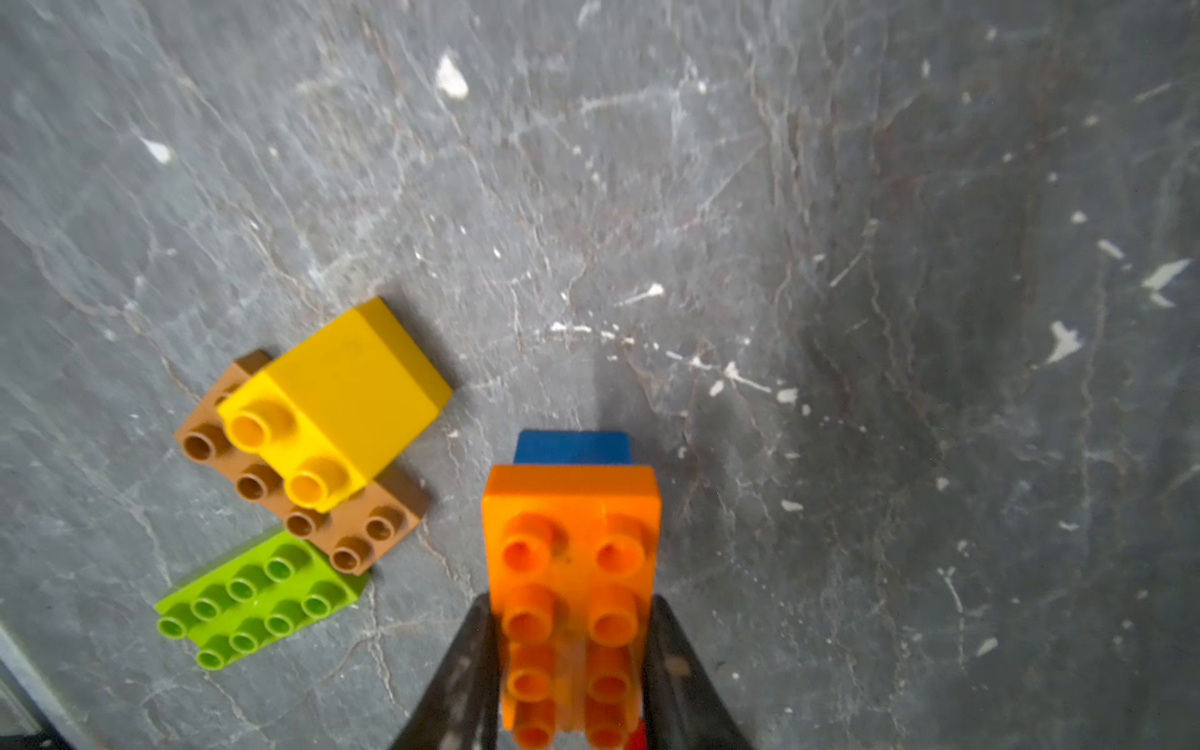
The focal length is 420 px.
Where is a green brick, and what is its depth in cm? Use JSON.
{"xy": [272, 587], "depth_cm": 13.6}
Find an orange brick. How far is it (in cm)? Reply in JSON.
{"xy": [569, 519], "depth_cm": 7.5}
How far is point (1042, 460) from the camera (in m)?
0.125
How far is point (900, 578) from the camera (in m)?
0.142
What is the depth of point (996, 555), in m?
0.138
